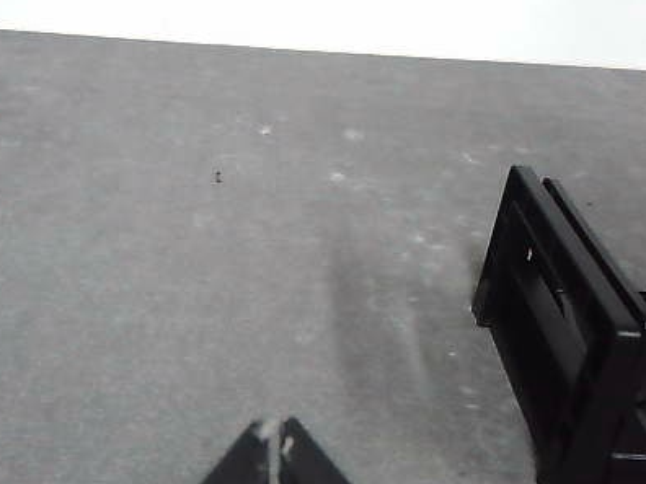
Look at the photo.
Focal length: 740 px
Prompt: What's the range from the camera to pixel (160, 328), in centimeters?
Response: About 33.3 centimeters.

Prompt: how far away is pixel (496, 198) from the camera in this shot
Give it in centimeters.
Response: About 48.2 centimeters.

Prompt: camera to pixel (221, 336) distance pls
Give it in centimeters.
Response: About 33.1 centimeters.

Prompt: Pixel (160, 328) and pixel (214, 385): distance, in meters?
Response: About 0.045 meters.

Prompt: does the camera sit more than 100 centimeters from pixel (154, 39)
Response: No.

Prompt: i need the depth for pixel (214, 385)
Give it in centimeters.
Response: About 30.4 centimeters.

